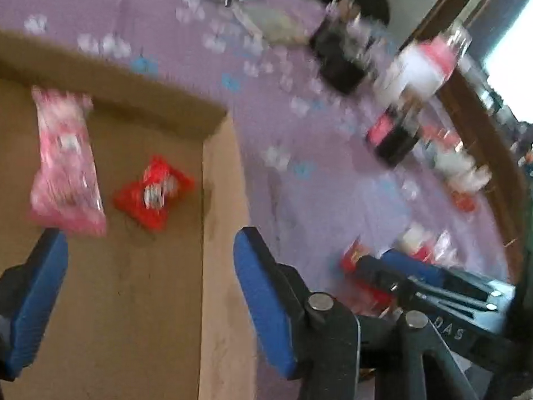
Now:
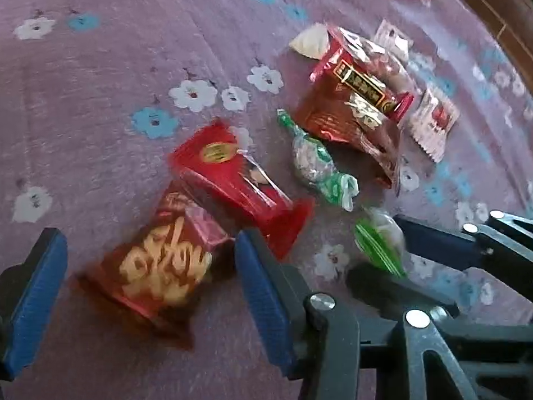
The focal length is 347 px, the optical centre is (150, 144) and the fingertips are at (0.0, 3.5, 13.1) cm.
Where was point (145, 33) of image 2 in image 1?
[336, 197]
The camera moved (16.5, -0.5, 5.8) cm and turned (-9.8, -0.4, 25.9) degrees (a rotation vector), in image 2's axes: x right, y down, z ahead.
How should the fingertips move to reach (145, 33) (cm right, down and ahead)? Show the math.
In image 1: (336, 197)
Lens distortion: too large to triangulate
Depth by eye ≈ 21.3 cm
Right of the camera ≈ -0.3 cm
Down from the camera ≈ -7.0 cm
From the fingertips = (right, down, depth) − fingertips = (-0.3, -7.0, 21.3) − (0.0, 3.5, 13.1) = (-0.3, -10.5, 8.2) cm
Between the fingers? no
